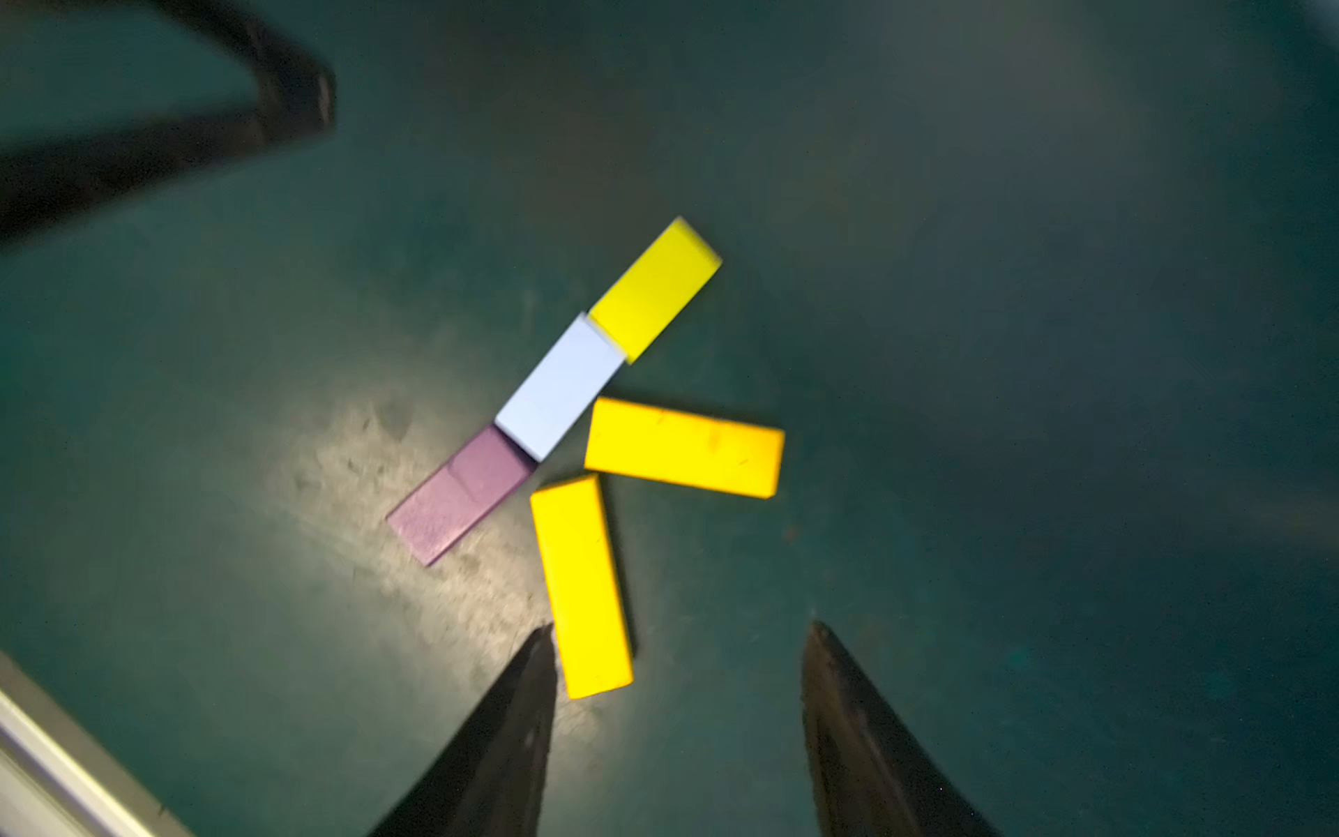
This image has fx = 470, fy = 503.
- Is the orange-yellow block's width bigger than 2 cm? Reply YES or NO.
- YES
- Length of the orange-yellow block? (in cm)
- 9.1 cm
- Quick one: depth of the orange-yellow block? (in cm)
- 21.4 cm
